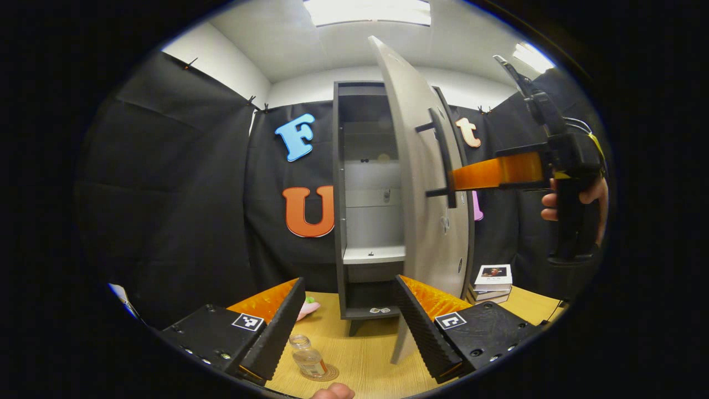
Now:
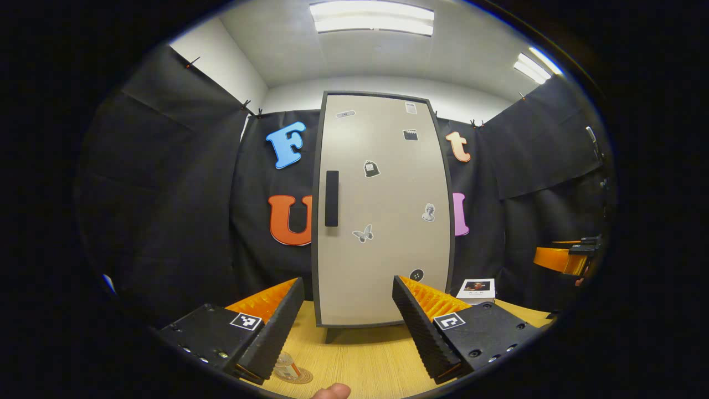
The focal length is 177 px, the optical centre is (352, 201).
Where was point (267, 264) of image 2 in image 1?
[285, 258]
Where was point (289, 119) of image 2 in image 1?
[297, 112]
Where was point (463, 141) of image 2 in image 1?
[472, 126]
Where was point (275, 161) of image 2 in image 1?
[286, 154]
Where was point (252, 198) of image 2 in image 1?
[266, 192]
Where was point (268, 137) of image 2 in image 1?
[277, 131]
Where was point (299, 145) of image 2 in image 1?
[309, 137]
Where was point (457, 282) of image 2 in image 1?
[475, 268]
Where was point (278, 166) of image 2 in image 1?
[290, 159]
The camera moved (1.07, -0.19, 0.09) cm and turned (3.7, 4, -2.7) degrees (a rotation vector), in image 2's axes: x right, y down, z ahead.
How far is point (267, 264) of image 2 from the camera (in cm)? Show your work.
Match in image 1: (285, 258)
Lens distortion: too large to triangulate
Estimated depth ≈ 80.0 cm
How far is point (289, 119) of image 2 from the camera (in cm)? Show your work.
Match in image 1: (297, 112)
Lens distortion: too large to triangulate
Estimated depth ≈ 101.2 cm
